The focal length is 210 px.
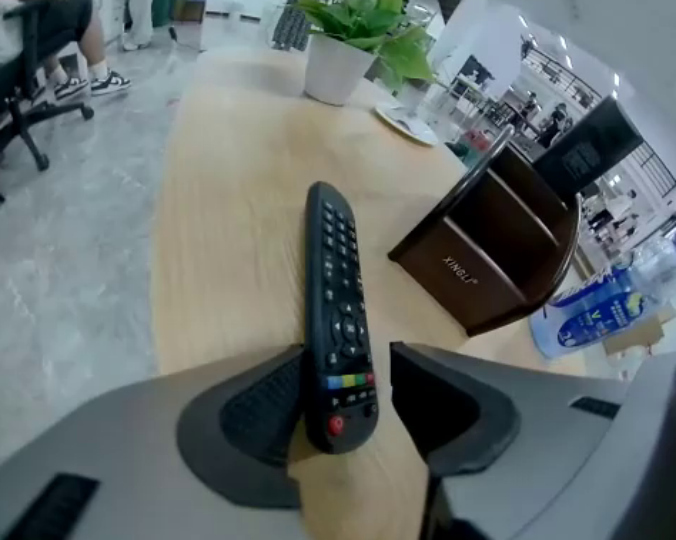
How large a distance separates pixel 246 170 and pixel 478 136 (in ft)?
5.00

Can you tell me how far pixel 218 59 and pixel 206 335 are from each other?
0.47 meters

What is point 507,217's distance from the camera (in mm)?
135

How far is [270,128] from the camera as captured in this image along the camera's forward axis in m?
0.20

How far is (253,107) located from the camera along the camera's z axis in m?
0.21

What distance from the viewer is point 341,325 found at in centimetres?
12.1

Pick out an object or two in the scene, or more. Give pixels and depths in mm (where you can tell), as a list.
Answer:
- bottle [605, 304]
- brown holder [501, 247]: 150 mm
- black remote [328, 265]: 124 mm
- bench [221, 228]: 132 mm

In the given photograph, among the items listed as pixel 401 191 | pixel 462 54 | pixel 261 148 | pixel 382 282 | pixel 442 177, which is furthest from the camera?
pixel 462 54

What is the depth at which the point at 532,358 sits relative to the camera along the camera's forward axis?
0.18 m

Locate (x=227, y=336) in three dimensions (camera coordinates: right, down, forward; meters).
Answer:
(-0.058, 0.036, 0.107)

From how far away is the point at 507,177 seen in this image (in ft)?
0.49

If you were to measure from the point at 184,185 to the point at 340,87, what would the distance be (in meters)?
0.28

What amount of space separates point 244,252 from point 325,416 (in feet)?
0.34

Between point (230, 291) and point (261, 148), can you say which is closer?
point (230, 291)

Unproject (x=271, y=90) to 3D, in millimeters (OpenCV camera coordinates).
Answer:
(-103, -263, 249)

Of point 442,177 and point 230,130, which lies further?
point 442,177

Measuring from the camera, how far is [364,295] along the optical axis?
0.15m

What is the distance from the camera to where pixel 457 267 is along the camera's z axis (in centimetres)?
14.1
